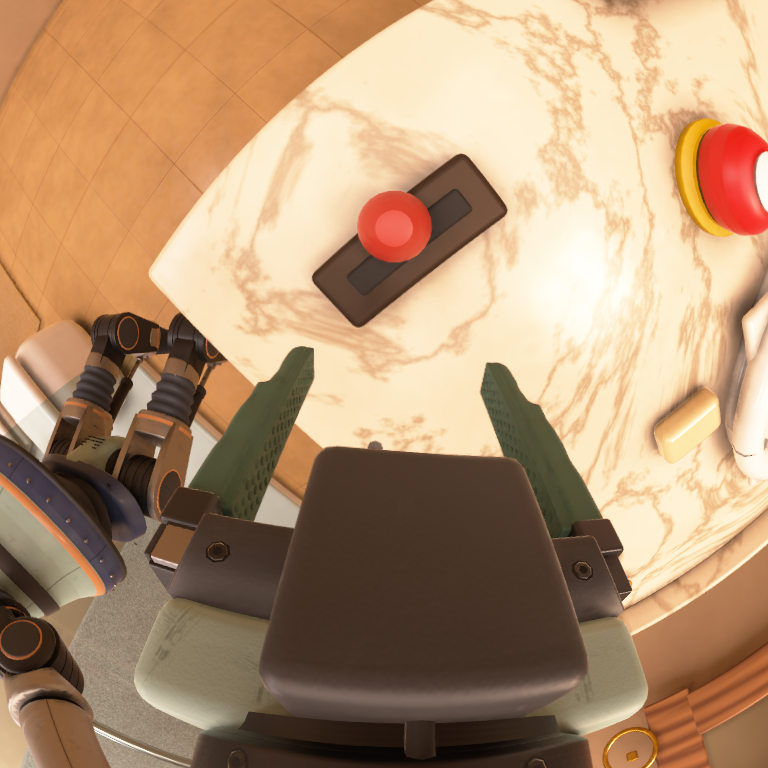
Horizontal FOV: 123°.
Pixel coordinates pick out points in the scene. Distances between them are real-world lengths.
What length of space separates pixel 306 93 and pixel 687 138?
283 millimetres

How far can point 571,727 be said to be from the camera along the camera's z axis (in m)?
0.03

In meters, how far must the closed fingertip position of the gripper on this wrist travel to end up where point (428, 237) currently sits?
0.08

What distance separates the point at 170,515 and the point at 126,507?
2.125ft

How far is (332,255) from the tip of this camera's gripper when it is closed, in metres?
0.10

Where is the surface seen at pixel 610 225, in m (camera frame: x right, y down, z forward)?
(0.165, -0.116, 0.206)

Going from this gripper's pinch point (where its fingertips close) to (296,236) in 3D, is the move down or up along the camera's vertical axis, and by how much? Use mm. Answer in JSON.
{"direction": "up", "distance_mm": 94}

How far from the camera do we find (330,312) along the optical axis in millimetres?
250

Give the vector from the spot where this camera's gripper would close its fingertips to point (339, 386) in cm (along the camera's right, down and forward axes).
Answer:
(-4.2, 0.9, 10.9)

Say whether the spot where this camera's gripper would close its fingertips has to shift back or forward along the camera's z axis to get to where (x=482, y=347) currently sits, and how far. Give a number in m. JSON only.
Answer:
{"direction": "forward", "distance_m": 0.089}

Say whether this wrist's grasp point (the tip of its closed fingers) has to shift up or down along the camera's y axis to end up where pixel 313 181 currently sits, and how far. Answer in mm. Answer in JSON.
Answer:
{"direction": "up", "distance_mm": 127}

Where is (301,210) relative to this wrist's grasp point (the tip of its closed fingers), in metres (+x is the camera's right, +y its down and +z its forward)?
(-0.062, -0.109, 0.047)

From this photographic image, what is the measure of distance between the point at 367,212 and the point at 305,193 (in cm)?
6.1

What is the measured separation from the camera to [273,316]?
252 millimetres

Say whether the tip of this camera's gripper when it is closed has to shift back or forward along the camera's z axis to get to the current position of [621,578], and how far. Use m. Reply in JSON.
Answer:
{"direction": "back", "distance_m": 0.107}

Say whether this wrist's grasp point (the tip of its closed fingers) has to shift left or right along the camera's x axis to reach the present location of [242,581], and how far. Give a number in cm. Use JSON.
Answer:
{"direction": "left", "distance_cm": 3.1}

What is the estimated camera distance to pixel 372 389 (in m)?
0.28

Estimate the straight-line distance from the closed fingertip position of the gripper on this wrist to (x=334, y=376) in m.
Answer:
0.12

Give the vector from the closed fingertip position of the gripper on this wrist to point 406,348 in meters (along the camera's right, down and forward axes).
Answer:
(0.009, -0.019, 0.092)

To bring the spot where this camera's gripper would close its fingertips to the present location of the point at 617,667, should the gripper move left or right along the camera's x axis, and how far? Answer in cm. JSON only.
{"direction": "right", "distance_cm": 2.9}
